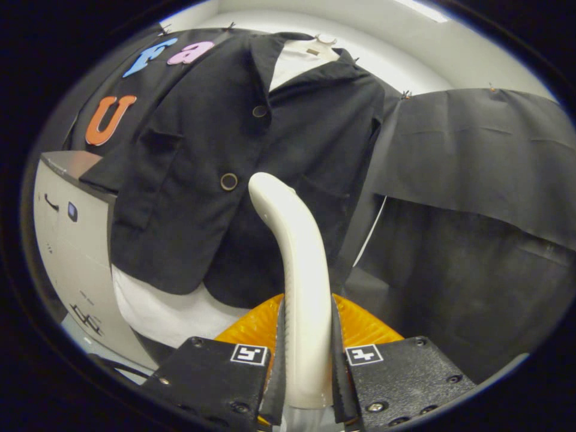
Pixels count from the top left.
Prompt: Estimate, in the real 3D scene, the distance from point (383, 304) to point (320, 317).
a. 2.087 m b. 0.490 m c. 1.287 m d. 0.794 m
Response: d

Prompt: Is it the case that point (442, 222) is closer to the camera than point (204, 242)?
a. Yes b. No
Response: b

Prompt: Is point (320, 317) nearer than 0.2 m to the camera or not?
a. Yes b. No
Response: a

Prompt: Which of point (383, 304) and point (329, 78) is at the greater distance from the camera?
a. point (329, 78) b. point (383, 304)
Response: b

Prompt: please estimate depth for point (244, 224)
a. 0.253 m b. 0.401 m
Response: a

